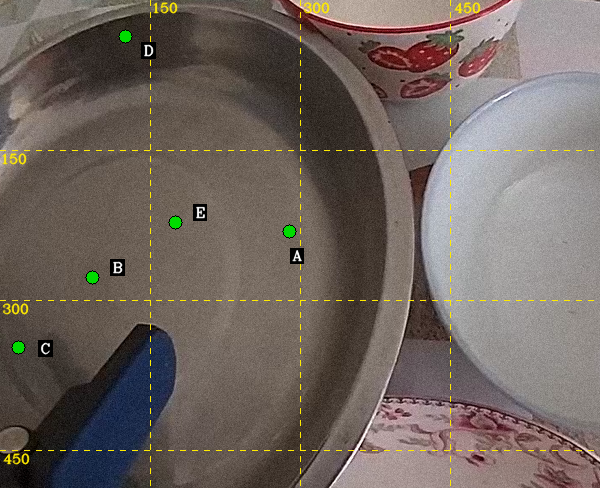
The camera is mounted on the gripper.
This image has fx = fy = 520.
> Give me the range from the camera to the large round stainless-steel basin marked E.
It's 19.0 cm away.
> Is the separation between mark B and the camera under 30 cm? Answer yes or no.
Yes.
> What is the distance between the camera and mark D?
Its depth is about 20.9 cm.
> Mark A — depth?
17.6 cm or so.
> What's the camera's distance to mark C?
Close to 18.3 cm.
